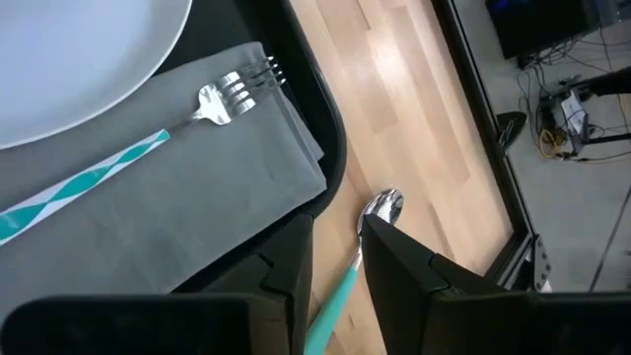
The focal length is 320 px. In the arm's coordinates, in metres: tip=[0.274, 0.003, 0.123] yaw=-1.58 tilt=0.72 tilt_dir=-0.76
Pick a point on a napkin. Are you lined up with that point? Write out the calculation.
Napkin: at (198, 211)
Spot straight below the gripper: (235, 225)
Offset right in the image ≈ -0.023 m
Offset up in the image ≈ 0.010 m
Image right, in the arm's axes = (cos(yaw), sin(yaw)) = (cos(-1.58), sin(-1.58)) = (-0.009, -1.000)
Image up, in the arm's axes = (-sin(yaw), cos(yaw)) = (1.000, -0.009)
Move = offset right × image right + offset up × image up = -0.023 × (-0.009, -1.000) + 0.010 × (1.000, -0.009) = (0.010, 0.023) m
Goal = tip + move = (0.274, 0.003) + (0.010, 0.023) = (0.284, 0.026) m
Distance to move = √(0.010² + 0.023²) = 0.025 m
Lined up (within 0.02 m)? 0.025 ≥ 0.02, so no
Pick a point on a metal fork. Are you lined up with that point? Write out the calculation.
Metal fork: at (149, 148)
Spot straight below the gripper: (235, 225)
Offset right in the image ≈ -0.054 m
Offset up in the image ≈ 0.046 m
Image right, in the arm's axes = (cos(yaw), sin(yaw)) = (cos(-1.58), sin(-1.58)) = (-0.009, -1.000)
Image up, in the arm's axes = (-sin(yaw), cos(yaw)) = (1.000, -0.009)
Move = offset right × image right + offset up × image up = -0.054 × (-0.009, -1.000) + 0.046 × (1.000, -0.009) = (0.046, 0.054) m
Goal = tip + move = (0.274, 0.003) + (0.046, 0.054) = (0.320, 0.057) m
Distance to move = √(0.046² + 0.054²) = 0.071 m
Lined up (within 0.02 m)? 0.071 ≥ 0.02, so no
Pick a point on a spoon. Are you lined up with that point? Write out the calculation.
Spoon: at (385, 204)
Spot straight below the gripper: (235, 225)
Offset right in the image ≈ 0.144 m
Offset up in the image ≈ 0.019 m
Image right, in the arm's axes = (cos(yaw), sin(yaw)) = (cos(-1.58), sin(-1.58)) = (-0.009, -1.000)
Image up, in the arm's axes = (-sin(yaw), cos(yaw)) = (1.000, -0.009)
Move = offset right × image right + offset up × image up = 0.144 × (-0.009, -1.000) + 0.019 × (1.000, -0.009) = (0.018, -0.144) m
Goal = tip + move = (0.274, 0.003) + (0.018, -0.144) = (0.292, -0.141) m
Distance to move = √(0.018² + (-0.144)²) = 0.145 m
Lined up (within 0.02 m)? 0.145 ≥ 0.02, so no
